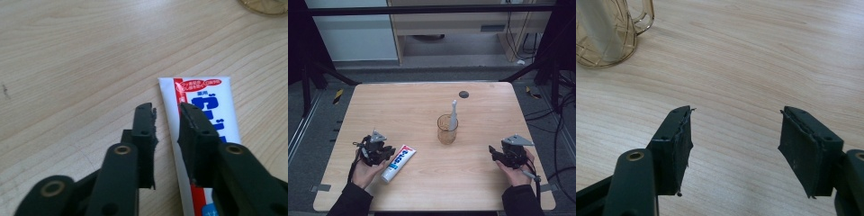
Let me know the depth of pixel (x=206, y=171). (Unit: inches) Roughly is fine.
3 inches

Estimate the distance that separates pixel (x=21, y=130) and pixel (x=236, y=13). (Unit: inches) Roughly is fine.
9 inches

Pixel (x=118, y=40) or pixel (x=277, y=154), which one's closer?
pixel (x=277, y=154)

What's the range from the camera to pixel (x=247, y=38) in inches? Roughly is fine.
8 inches

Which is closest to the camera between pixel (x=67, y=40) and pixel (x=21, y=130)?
pixel (x=21, y=130)

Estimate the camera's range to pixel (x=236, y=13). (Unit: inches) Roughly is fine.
8 inches

